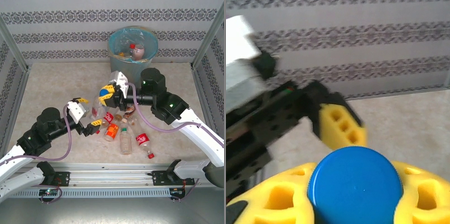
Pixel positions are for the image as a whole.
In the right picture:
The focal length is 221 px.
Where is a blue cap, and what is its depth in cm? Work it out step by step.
Pixel: (356, 188)
Edges: (308, 185), (401, 185)
Span in the image = 401 - 308 = 93 px
Physical span ≈ 2.9 cm
Distance = focal length · physical span / span in the image = 221 · 2.9 / 93 = 6.9 cm
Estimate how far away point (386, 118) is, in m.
0.69
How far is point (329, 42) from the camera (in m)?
0.69
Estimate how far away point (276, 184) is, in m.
0.07
